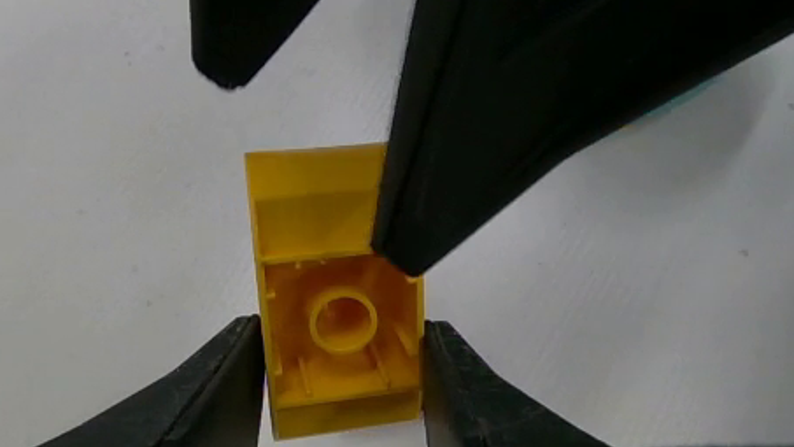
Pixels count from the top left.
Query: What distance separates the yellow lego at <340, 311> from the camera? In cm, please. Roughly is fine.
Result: 14 cm
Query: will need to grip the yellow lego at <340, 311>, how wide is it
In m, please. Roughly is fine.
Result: 0.03 m
